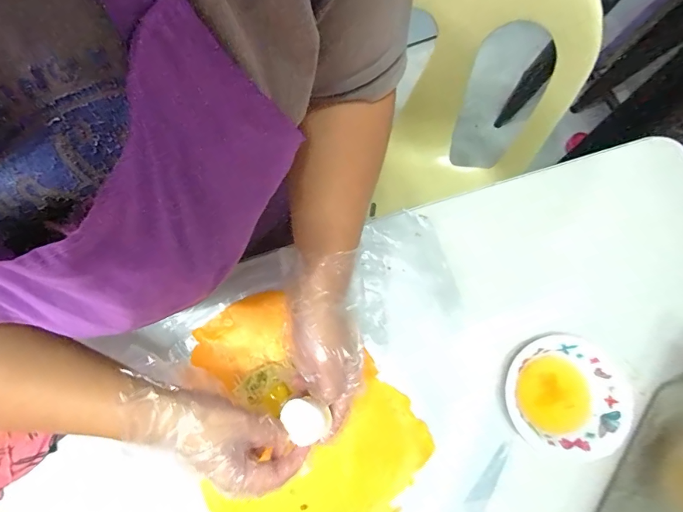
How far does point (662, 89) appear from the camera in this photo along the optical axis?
3.836ft

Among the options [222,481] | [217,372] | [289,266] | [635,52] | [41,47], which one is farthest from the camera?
[635,52]

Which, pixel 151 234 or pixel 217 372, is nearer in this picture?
pixel 151 234

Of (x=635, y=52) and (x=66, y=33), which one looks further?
(x=635, y=52)

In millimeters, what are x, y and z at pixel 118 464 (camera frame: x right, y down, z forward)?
(-262, 245, 430)

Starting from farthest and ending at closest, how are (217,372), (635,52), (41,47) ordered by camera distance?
1. (635,52)
2. (217,372)
3. (41,47)

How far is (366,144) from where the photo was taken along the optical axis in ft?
1.078

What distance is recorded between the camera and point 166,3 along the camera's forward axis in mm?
133

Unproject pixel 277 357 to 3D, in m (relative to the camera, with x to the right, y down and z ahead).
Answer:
(-0.075, 0.117, 0.441)

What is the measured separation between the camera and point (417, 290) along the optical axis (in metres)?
0.470

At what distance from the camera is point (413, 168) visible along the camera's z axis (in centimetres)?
87.6

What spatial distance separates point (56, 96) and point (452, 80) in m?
0.711

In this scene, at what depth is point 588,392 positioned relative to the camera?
1.463 feet

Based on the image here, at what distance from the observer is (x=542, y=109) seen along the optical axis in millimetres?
728

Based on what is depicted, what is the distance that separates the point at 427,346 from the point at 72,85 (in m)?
0.411

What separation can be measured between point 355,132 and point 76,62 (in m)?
0.217

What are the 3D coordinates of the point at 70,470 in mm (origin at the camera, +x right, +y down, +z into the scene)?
(-307, 243, 409)

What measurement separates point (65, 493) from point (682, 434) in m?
0.626

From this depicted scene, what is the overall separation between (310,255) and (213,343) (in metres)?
0.187

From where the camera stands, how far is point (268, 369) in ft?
1.392

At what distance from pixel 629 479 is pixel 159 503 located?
1.619ft

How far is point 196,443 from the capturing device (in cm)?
29.0

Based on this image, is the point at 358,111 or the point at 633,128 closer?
the point at 358,111
